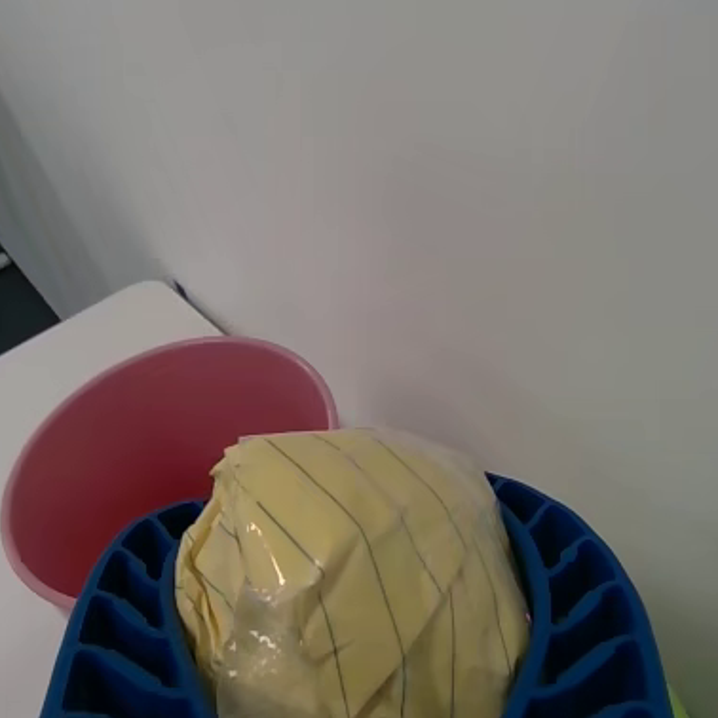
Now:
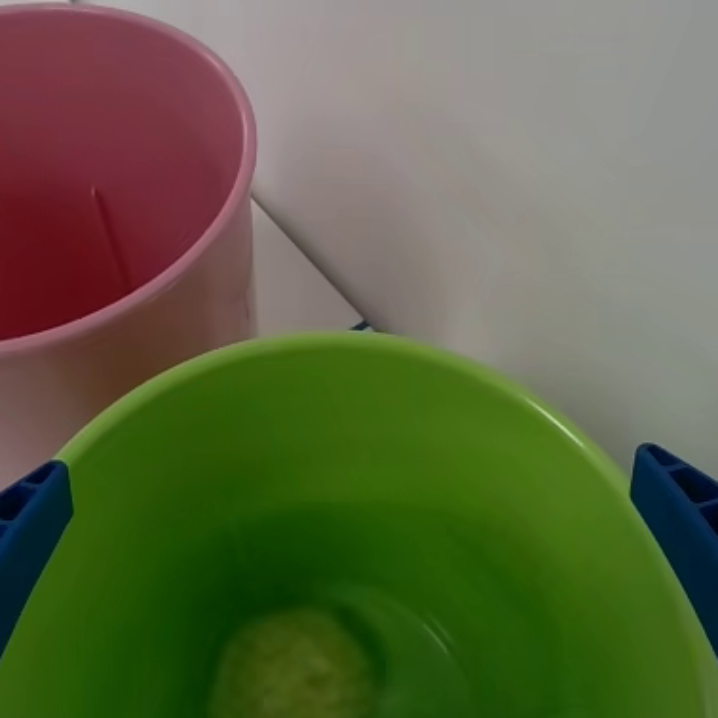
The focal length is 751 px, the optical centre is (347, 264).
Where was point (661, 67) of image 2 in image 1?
[608, 322]
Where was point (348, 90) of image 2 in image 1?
[410, 355]
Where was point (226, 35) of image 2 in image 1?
[314, 322]
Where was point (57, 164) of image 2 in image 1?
[200, 451]
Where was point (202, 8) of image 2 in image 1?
[293, 304]
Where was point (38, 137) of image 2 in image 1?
[185, 434]
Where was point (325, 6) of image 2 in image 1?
[381, 298]
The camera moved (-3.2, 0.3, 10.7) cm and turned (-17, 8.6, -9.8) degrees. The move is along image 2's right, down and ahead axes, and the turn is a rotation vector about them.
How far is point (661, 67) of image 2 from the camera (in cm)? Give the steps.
Match in image 1: (608, 322)
Lens distortion: small
Without the rotation = (608, 322) rotated by (17, -8.6, 9.8) degrees = (495, 133)
Parallax in x = 495 - 661 = -166 px
Pixels from centre = 495 - 347 = 148 px
Depth = (focal length · move right - pixels from centre · move ahead) / parallax = (751 · (-3.2) - 148 · 10.7) / (-166) = (-2403.2 - 1583.6) / (-166) = -3986.8 / (-166) = 24.0 cm
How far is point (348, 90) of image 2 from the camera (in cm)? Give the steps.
Match in image 1: (410, 355)
Lens distortion: small
Without the rotation = (410, 355) rotated by (17, -8.6, 9.8) degrees = (300, 131)
Parallax in x = 300 - 348 = -48 px
Pixels from centre = 300 - 347 = -47 px
Depth = (focal length · move right - pixels from centre · move ahead) / parallax = (751 · (-3.2) - (-47) · 10.7) / (-48) = (-2403.2 - (-502.9)) / (-48) = -1900.3 / (-48) = 39.6 cm
